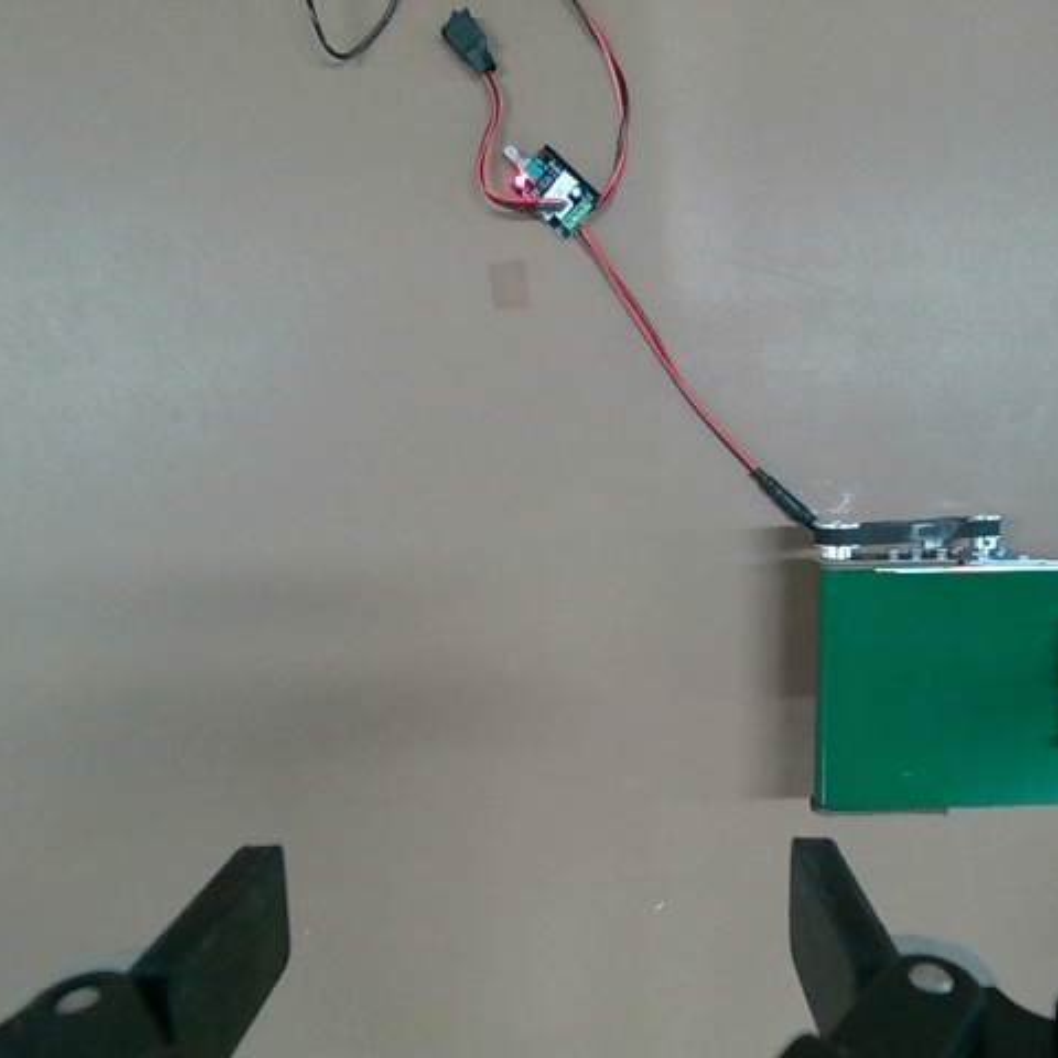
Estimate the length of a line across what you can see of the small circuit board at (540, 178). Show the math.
True size ≈ 6.6 cm
Edges: (507, 146), (584, 219)
Size in the image = √((584 − 507)² + (219 − 146)²) = 106 px
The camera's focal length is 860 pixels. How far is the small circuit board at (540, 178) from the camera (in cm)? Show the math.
Distance = focal length × true size ÷ size in the image = 860 × 6.6 ÷ 106 = 53.5 cm
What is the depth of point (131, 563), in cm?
57.2
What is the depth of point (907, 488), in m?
0.561
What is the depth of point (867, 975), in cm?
11.3
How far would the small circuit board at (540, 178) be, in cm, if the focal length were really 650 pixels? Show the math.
Distance = focal length × true size ÷ size in the image = 650 × 6.6 ÷ 106 = 40.5 cm
